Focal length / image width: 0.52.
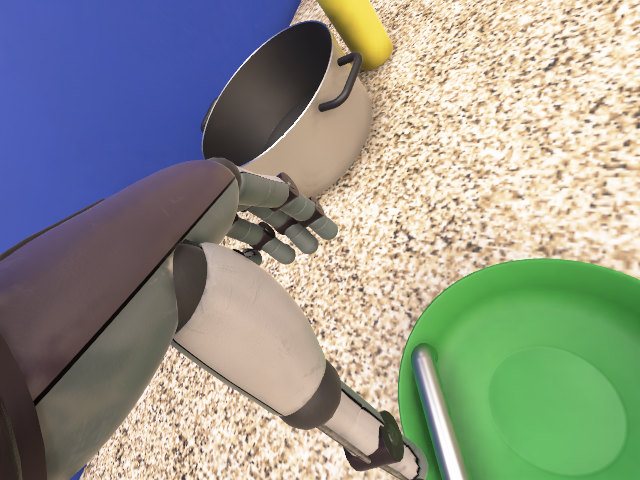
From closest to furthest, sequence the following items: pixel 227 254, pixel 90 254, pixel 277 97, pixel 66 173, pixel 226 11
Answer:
pixel 90 254 < pixel 227 254 < pixel 66 173 < pixel 277 97 < pixel 226 11

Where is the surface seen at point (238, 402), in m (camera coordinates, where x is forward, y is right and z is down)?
(0.446, -0.107, 0.213)

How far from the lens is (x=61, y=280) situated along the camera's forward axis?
0.059m

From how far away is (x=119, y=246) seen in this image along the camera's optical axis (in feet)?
0.226

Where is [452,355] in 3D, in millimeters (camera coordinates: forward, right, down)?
(298, 116, 101)

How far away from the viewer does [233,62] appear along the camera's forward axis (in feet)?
2.373

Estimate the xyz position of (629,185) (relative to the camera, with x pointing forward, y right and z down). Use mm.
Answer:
(285, 260, -46)

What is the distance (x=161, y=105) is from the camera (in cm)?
62.6

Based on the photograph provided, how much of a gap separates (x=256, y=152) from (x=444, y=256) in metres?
0.424

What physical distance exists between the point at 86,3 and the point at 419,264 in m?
0.634

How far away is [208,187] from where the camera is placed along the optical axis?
0.103m

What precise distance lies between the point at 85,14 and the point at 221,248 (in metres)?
0.659

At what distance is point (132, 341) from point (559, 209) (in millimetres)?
357

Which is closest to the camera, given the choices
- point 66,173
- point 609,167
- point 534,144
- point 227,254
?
point 227,254

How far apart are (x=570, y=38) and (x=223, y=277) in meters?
0.473

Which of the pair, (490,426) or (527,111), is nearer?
(490,426)

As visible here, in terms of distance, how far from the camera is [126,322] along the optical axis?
6.2 cm

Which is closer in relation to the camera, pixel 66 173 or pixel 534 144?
pixel 534 144

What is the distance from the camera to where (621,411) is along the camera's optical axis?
0.231 metres

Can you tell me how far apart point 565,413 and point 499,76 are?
36.0cm

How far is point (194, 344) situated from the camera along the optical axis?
81 millimetres

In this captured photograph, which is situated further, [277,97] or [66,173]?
[277,97]

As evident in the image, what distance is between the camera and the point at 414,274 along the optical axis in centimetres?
37.0
